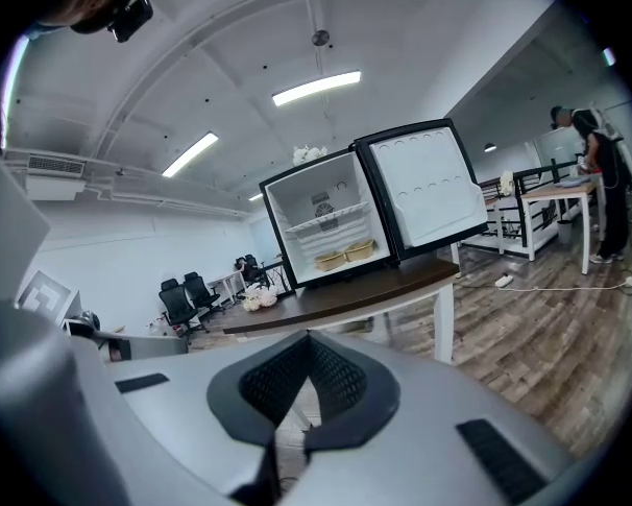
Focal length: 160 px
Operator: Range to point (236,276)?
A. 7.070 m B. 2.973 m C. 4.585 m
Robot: C.
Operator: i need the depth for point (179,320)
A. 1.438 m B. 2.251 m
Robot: B.
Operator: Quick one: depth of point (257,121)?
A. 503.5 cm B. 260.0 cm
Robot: B.
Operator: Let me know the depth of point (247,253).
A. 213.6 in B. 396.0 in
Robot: A.
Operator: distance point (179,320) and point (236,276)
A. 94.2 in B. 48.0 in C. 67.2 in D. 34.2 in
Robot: A.
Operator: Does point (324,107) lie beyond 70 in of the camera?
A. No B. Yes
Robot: B.
